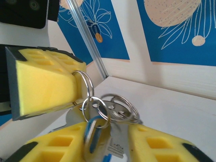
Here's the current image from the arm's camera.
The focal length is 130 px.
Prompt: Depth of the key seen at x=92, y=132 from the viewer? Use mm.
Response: about 77 mm

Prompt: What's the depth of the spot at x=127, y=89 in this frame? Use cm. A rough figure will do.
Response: about 71 cm

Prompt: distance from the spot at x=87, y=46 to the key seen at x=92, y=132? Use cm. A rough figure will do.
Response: about 80 cm

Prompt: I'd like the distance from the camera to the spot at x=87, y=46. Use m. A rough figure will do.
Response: about 0.83 m

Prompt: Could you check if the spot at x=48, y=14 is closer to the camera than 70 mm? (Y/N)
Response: N

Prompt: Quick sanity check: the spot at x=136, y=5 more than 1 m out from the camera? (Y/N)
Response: N

